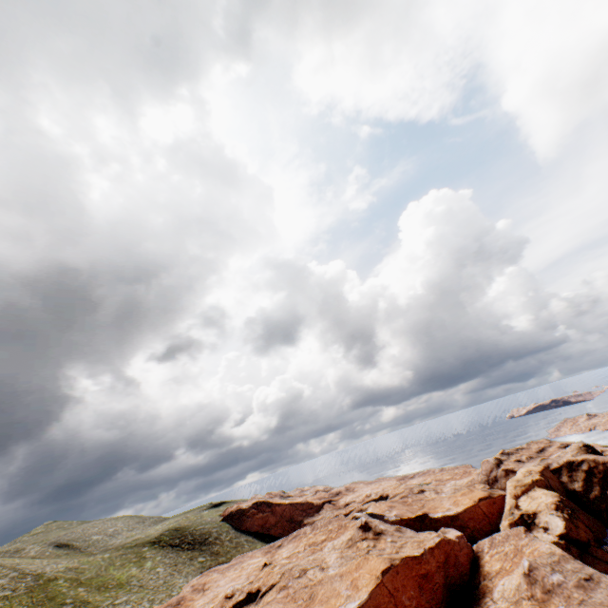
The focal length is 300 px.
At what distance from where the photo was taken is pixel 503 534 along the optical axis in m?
44.7

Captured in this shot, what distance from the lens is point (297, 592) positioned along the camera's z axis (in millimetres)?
40156

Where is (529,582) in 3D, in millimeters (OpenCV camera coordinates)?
(25188, 31127, 33938)

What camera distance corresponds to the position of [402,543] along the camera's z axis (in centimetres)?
4859

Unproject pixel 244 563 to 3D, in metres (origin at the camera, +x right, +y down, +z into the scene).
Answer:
(-10.78, 47.19, 55.22)

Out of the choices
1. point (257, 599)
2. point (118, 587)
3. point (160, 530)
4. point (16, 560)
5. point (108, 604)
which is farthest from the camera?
point (160, 530)

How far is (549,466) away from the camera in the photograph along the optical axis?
62219mm

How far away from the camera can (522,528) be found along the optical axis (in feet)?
140

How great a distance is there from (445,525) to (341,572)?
26353 mm

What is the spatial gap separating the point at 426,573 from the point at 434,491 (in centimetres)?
3604

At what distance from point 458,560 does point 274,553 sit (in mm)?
33589

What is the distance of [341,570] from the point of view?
4150 cm

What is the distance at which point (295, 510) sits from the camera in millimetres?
77688

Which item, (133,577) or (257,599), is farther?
(133,577)

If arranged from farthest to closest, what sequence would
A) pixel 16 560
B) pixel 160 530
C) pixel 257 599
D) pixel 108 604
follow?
pixel 160 530 → pixel 16 560 → pixel 108 604 → pixel 257 599

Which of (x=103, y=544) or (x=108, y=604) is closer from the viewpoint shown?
(x=108, y=604)

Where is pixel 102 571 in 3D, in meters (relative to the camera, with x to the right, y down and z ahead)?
(-38.58, 51.10, 58.09)

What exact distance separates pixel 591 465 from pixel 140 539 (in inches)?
3868

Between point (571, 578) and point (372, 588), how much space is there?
68.3 feet

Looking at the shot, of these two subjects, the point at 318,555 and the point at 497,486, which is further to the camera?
the point at 497,486

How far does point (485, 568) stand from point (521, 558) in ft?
19.5

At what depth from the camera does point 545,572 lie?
33.4 metres

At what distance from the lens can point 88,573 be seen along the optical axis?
57.3 meters
